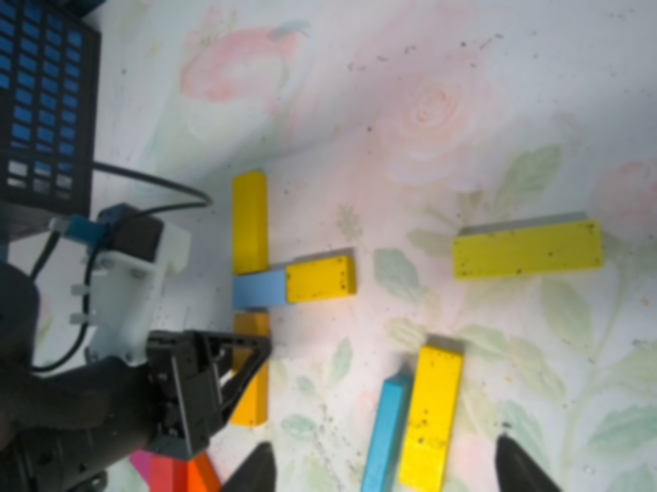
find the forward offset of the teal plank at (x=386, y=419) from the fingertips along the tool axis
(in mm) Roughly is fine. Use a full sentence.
The approach-axis offset between the TCP and the teal plank at (x=386, y=419) is 91 mm.

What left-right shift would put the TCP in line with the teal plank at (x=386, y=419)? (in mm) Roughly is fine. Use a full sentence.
Measured sideways from the fingers, the position of the teal plank at (x=386, y=419) is 7 mm right.

